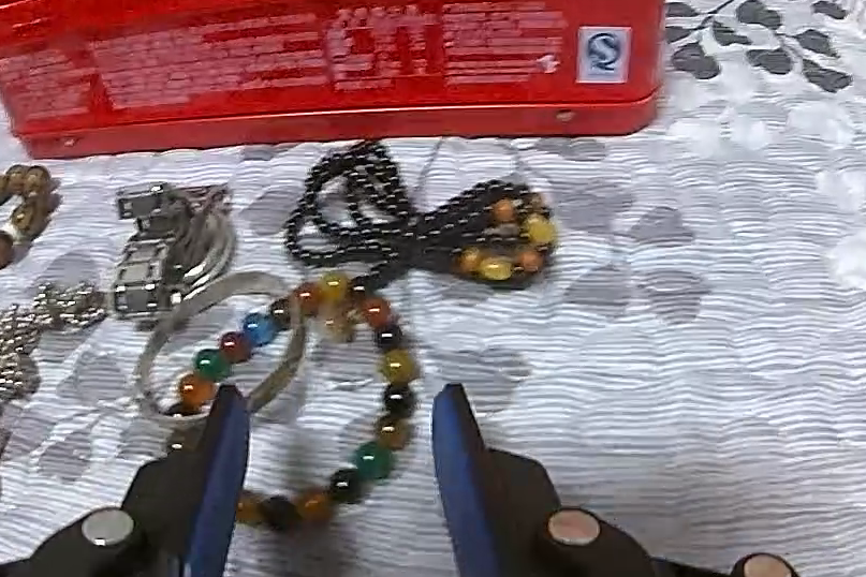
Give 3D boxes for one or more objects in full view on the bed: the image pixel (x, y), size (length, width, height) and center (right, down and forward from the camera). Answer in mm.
- silver metal watch: [184, 239]; [53, 25, 24]; [-72, -14, 174] mm

